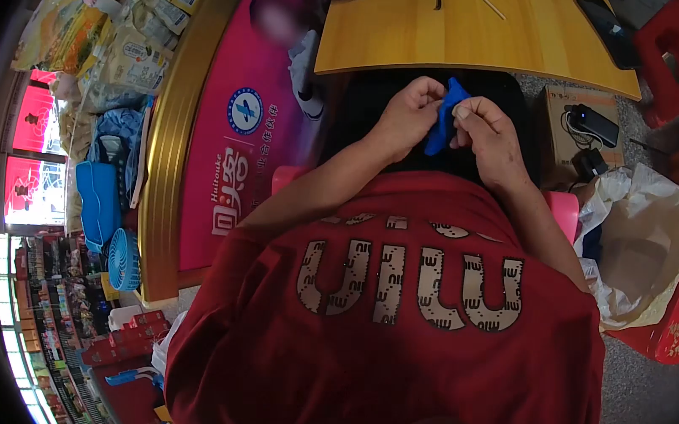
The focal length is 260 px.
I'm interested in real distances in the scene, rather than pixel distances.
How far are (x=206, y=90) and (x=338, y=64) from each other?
9.08 inches

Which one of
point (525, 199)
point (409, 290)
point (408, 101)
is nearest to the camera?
point (409, 290)

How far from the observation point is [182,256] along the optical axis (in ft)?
1.227

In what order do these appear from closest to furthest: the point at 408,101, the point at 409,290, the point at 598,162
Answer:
the point at 409,290 → the point at 408,101 → the point at 598,162

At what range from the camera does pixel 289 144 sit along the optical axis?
1.904 ft

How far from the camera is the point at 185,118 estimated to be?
32.3 cm

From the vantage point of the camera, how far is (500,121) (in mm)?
215

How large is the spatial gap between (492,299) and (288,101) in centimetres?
54.9

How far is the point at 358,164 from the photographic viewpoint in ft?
0.885

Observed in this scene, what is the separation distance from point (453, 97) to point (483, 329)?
0.787 feet

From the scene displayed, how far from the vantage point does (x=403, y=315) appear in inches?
6.15

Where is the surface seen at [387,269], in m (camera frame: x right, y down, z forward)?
(0.032, 0.039, 0.168)

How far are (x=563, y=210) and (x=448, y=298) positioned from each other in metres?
0.242

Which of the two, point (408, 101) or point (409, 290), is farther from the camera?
point (408, 101)

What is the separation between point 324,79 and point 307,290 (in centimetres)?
61.1

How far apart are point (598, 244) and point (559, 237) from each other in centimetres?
61.3

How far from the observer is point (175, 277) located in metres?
0.357

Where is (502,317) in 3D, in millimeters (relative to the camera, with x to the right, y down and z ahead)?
(103, 70, 134)

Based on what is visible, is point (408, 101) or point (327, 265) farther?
point (408, 101)

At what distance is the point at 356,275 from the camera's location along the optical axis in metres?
0.169

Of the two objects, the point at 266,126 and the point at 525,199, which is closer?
the point at 525,199

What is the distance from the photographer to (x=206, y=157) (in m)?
0.393

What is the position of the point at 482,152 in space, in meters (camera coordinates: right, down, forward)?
(0.140, -0.058, 0.223)
